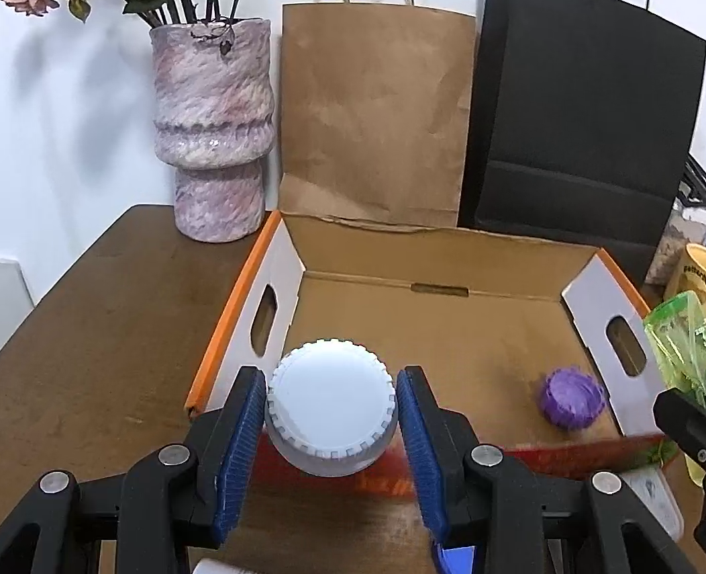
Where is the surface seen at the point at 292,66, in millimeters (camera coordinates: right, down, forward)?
(-62, -233, 391)

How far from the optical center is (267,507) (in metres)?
0.215

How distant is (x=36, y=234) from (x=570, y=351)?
0.812 meters

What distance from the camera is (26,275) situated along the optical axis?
63.3 cm

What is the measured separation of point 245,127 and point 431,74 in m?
0.193

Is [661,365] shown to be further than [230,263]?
No

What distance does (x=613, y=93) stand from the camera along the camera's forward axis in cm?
31.8

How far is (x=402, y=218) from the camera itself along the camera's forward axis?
441 mm

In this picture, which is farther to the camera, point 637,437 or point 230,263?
point 230,263

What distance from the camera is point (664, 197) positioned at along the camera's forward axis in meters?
0.370

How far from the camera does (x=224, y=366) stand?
223mm

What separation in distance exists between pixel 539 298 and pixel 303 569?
1.114 ft

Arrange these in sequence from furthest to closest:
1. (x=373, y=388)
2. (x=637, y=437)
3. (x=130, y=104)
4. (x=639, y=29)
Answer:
(x=130, y=104), (x=639, y=29), (x=637, y=437), (x=373, y=388)

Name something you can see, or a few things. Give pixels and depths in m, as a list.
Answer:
- white-capped jar [331, 415]: 0.106 m
- bench [64, 354]: 0.282 m
- cardboard box [440, 327]: 0.359 m

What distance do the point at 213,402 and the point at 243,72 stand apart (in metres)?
0.295

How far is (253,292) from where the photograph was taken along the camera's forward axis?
0.917 feet

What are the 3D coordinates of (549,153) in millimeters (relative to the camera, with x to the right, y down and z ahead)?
(197, -129, 362)

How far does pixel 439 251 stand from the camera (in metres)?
0.378
